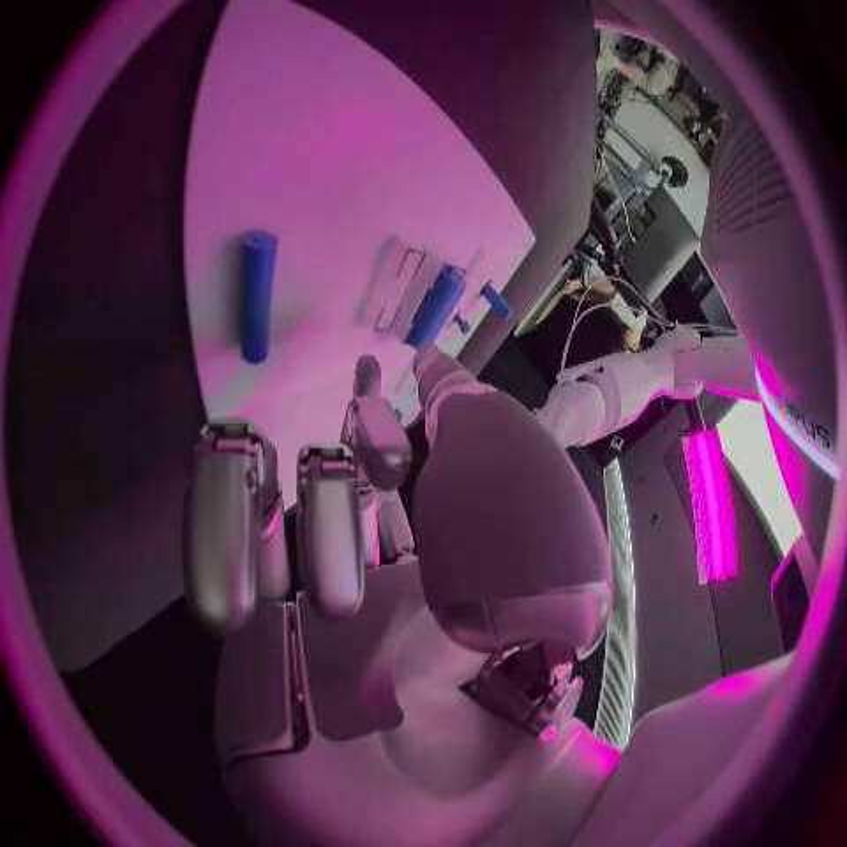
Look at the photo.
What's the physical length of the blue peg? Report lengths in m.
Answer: roughly 0.048 meters
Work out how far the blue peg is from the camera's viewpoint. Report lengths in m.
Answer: roughly 0.077 meters
